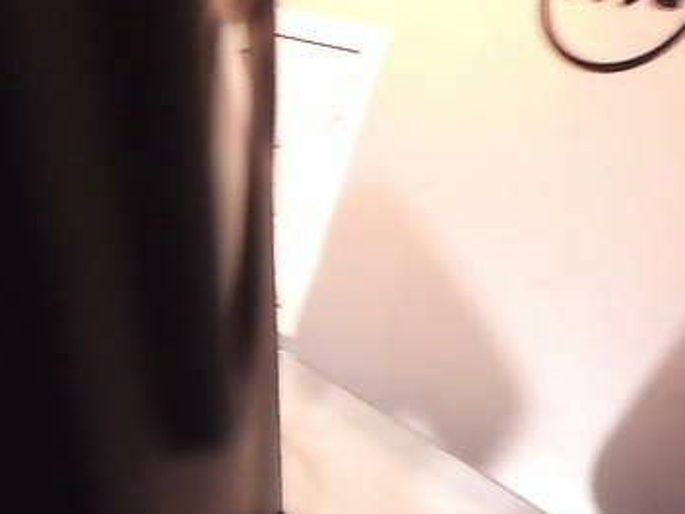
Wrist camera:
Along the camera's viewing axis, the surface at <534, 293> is 7.8 inches out.
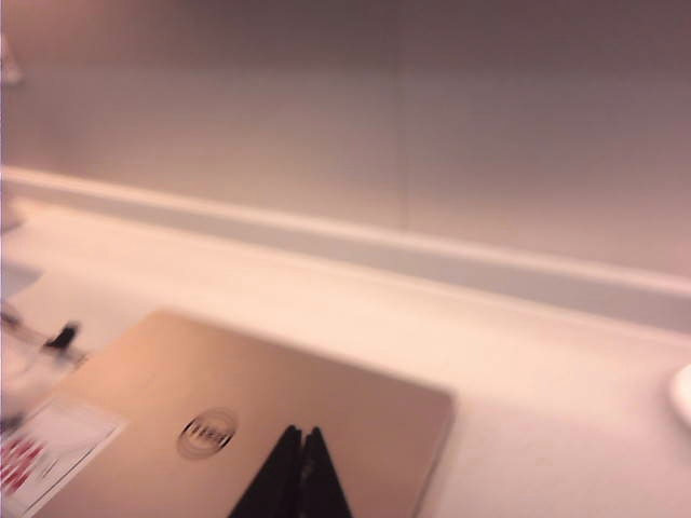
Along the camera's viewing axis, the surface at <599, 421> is 15.0 inches out.
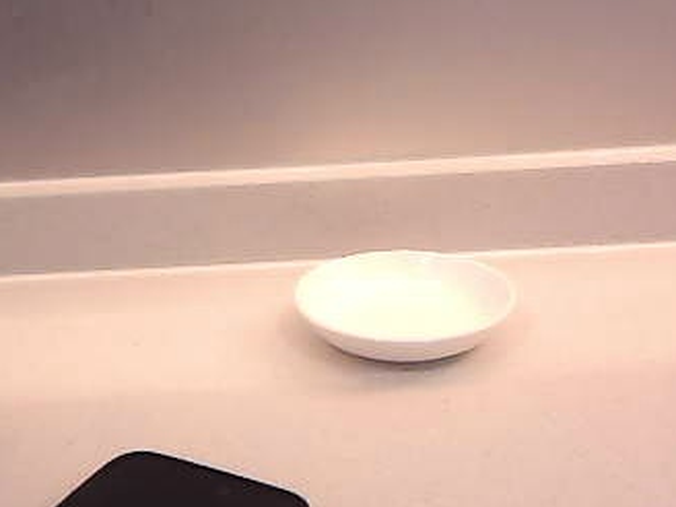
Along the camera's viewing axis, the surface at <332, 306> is 18.1 inches out.
